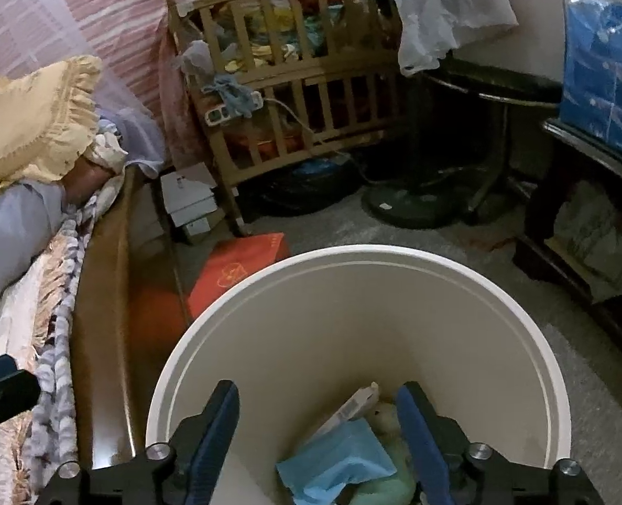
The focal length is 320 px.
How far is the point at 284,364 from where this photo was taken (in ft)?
0.938

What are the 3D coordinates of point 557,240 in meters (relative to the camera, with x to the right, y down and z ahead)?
(0.633, -0.061, 0.660)

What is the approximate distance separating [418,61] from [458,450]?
0.887 metres

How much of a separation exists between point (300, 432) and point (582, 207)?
0.782 metres

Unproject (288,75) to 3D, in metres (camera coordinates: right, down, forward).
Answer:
(-0.067, -0.552, 0.895)

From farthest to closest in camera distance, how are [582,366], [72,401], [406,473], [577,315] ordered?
[577,315], [582,366], [406,473], [72,401]

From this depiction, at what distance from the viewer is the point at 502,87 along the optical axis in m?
0.656

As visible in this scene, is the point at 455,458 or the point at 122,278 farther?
the point at 122,278

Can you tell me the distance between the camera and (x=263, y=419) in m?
0.294

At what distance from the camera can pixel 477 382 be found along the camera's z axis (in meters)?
0.225

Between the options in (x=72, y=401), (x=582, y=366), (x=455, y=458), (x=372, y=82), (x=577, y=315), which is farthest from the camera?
(x=372, y=82)

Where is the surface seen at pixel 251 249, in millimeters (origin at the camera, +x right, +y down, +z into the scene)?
(-162, -11, 880)

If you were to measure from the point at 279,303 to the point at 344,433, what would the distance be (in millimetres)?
165

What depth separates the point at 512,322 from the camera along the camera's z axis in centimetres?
18.7

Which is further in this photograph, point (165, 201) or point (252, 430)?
point (165, 201)

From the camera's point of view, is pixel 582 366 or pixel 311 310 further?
pixel 582 366

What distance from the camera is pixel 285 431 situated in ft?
1.049

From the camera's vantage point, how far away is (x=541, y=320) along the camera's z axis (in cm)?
64.4

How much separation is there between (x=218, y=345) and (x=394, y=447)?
0.225 meters

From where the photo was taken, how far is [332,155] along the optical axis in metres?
1.113

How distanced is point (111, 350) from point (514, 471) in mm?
281

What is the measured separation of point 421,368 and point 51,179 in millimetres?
553

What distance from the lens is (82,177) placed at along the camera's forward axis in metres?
0.429
